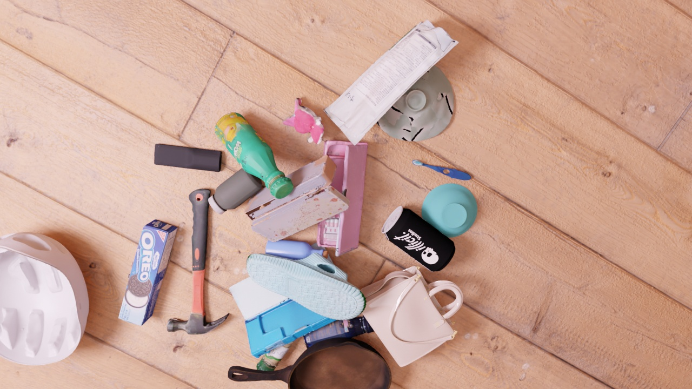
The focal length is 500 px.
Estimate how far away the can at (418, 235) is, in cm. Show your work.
Edge pixels: (388, 216), (449, 262)
Actual size ≈ 16.2 cm
Size in the image = √((449 − 388)² + (262 − 216)²) = 76 px
Depth = focal length × actual size ÷ size in the image = 500 × 16.2 ÷ 76 = 106.6 cm
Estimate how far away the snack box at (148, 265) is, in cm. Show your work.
Edge pixels: (162, 221), (133, 323)
Actual size ≈ 23.1 cm
Size in the image = √((162 − 133)² + (323 − 221)²) = 106 px
Depth = focal length × actual size ÷ size in the image = 500 × 23.1 ÷ 106 = 109.0 cm
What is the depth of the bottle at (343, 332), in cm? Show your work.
Edge pixels: (303, 338), (369, 324)
Actual size ≈ 15.0 cm
Size in the image = √((369 − 303)² + (338 − 324)²) = 67 px
Depth = focal length × actual size ÷ size in the image = 500 × 15.0 ÷ 67 = 111.9 cm
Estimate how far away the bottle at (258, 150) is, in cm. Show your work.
Edge pixels: (221, 117), (288, 194)
Actual size ≈ 20.1 cm
Size in the image = √((288 − 221)² + (194 − 117)²) = 102 px
Depth = focal length × actual size ÷ size in the image = 500 × 20.1 ÷ 102 = 98.5 cm
